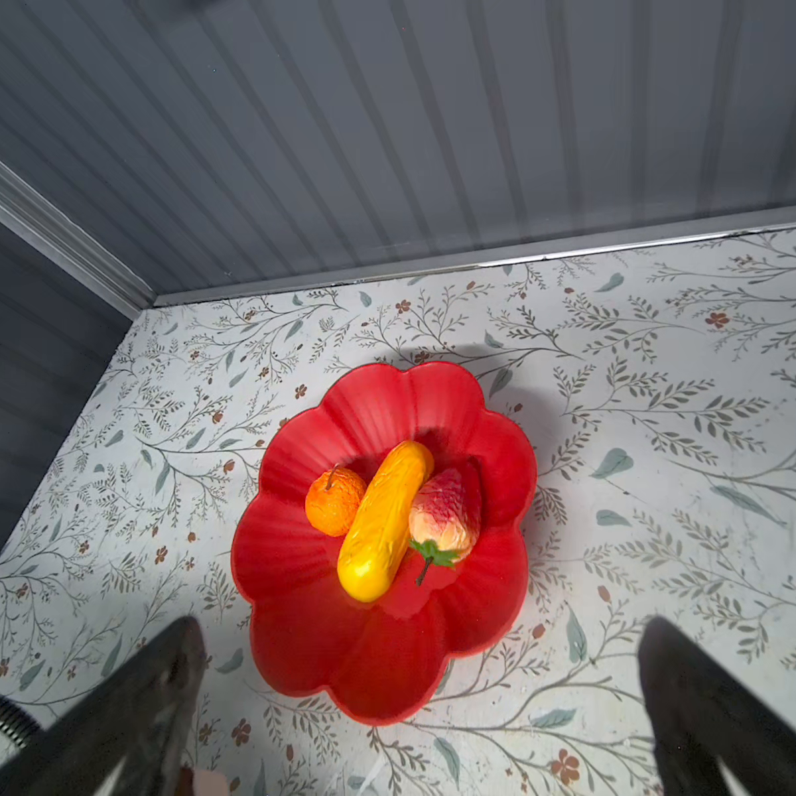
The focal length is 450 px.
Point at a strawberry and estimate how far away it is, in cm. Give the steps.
Pixel: (447, 501)
Opposite edges: (408, 524), (479, 521)
Apparent size = √((479 − 408)² + (524 − 521)²) = 71 px
Real size ≈ 5.1 cm
Distance = focal length × real size / apparent size = 450 × 5.1 / 71 = 32.3 cm
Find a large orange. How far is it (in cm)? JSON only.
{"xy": [336, 493], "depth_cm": 37.0}
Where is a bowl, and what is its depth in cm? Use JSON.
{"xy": [372, 653], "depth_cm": 32.4}
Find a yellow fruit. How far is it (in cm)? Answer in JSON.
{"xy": [376, 542], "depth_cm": 33.2}
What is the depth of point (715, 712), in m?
0.072
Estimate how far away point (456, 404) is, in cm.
37.9
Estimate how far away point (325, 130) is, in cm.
44.0
